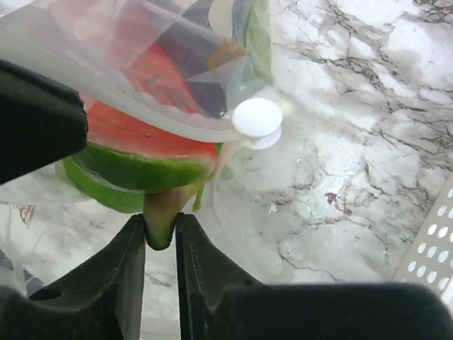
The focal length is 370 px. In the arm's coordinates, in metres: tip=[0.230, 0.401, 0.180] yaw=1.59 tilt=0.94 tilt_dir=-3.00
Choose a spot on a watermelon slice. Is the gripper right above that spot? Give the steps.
Watermelon slice: pixel (149, 146)
Spot straight below the gripper: (165, 223)
Gap right in the image ≈ 0.000 m
Gap up in the image ≈ 0.028 m
Image right, in the arm's axes = (cos(yaw), sin(yaw)) = (cos(1.59), sin(1.59)) = (-0.019, 1.000)
Image up, in the arm's axes = (-sin(yaw), cos(yaw)) = (-1.000, -0.019)
Move = gap right · image right + gap up · image up = 0.000 · (-0.019, 1.000) + 0.028 · (-1.000, -0.019) = (-0.028, -0.001) m
Target = tip + move = (0.230, 0.401) + (-0.028, -0.001) = (0.202, 0.400) m
Distance to move = √((-0.028)² + (-0.001)²) = 0.028 m
Lined up (within 0.02 m)? 0.028 ≥ 0.02, so no
